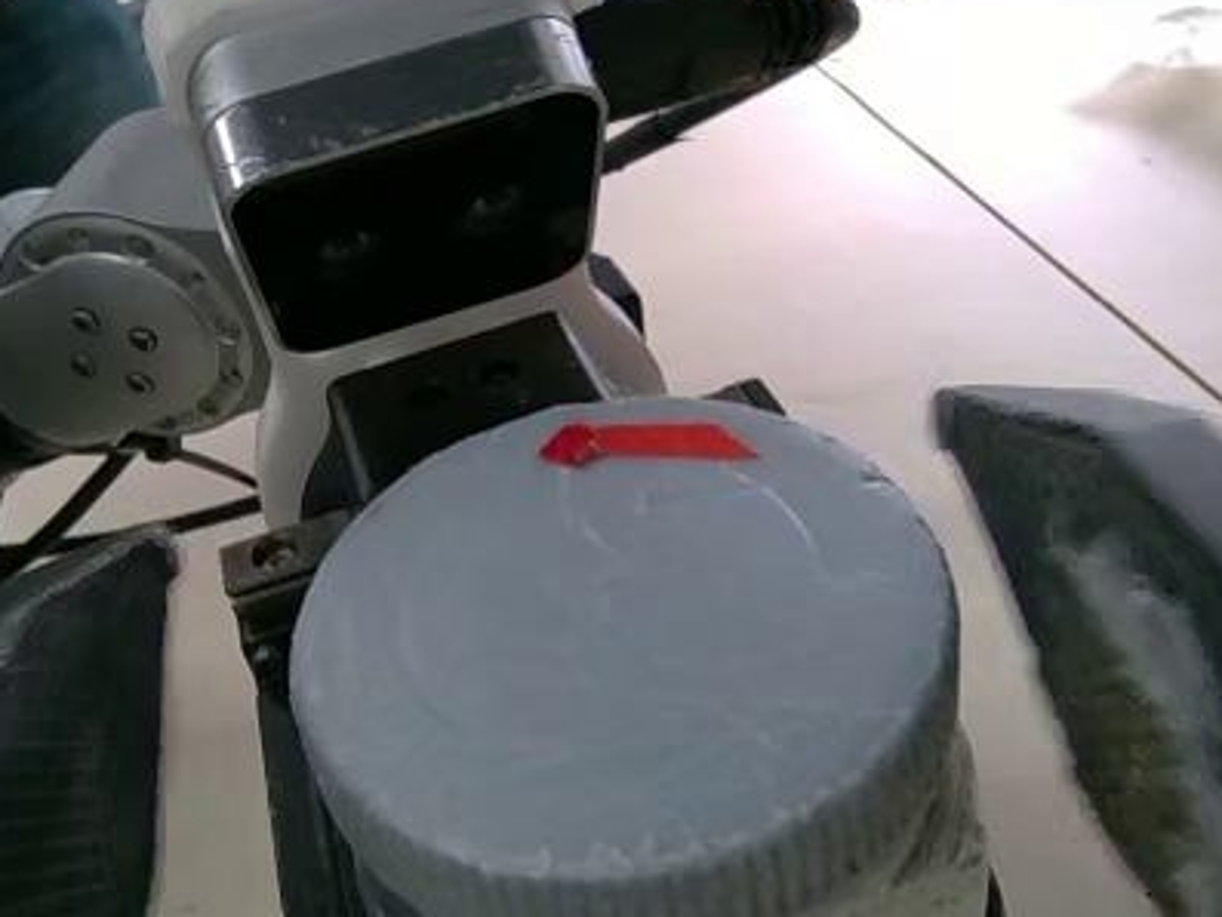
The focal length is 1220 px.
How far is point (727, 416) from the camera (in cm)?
9.9
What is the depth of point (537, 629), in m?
0.086
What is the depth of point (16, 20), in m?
0.941
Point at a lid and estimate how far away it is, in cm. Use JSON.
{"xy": [620, 666], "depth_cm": 8.2}
